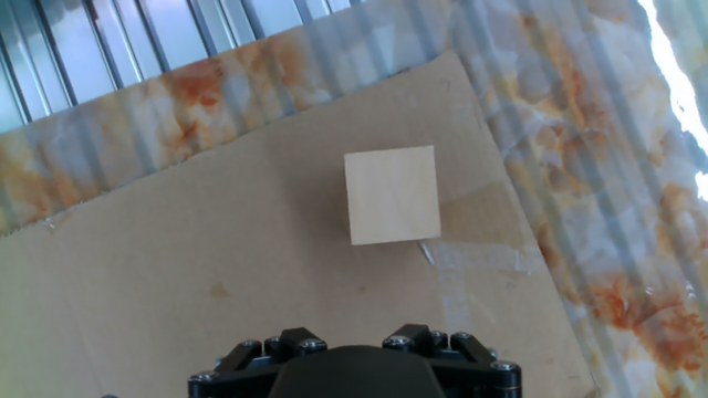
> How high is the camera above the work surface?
The camera is at 0.394 meters.
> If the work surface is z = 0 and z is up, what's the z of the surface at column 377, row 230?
It's 0.068 meters up.
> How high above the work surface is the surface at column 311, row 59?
Its height is 0.000 meters.
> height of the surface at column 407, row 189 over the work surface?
It's 0.068 meters up.
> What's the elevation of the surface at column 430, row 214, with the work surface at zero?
It's 0.067 meters up.
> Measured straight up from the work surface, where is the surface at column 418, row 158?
Its height is 0.068 meters.
